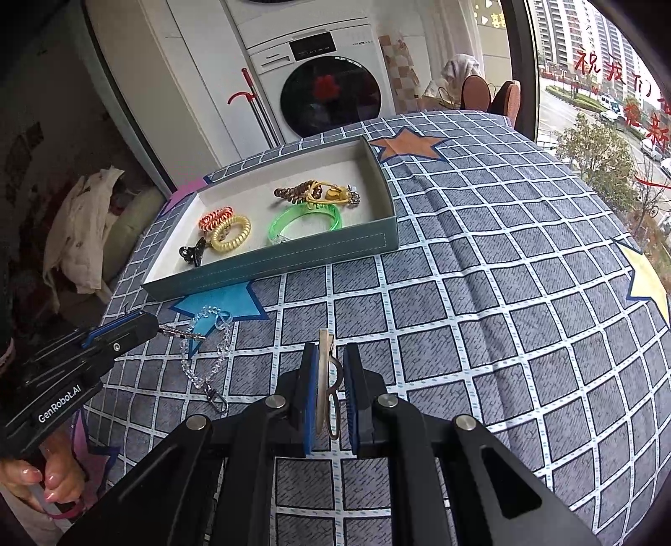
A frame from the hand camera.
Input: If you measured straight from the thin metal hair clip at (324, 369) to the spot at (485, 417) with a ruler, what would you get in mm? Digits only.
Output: 102
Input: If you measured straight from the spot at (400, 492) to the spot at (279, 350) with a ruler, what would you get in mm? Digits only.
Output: 156
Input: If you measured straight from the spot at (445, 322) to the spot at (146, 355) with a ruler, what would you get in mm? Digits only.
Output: 290
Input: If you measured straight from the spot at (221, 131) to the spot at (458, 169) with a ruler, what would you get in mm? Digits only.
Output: 1227
